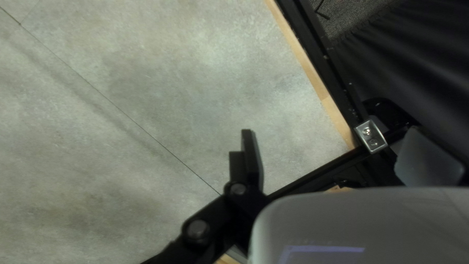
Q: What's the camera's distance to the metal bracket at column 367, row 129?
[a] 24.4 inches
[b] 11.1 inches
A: [b] 11.1 inches
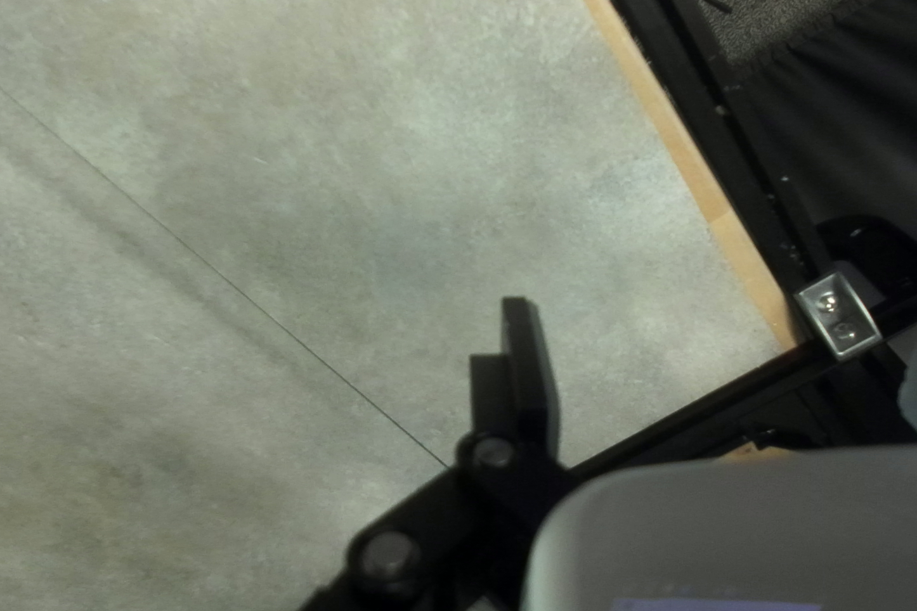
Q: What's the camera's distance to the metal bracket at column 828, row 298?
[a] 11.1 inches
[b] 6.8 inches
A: [a] 11.1 inches
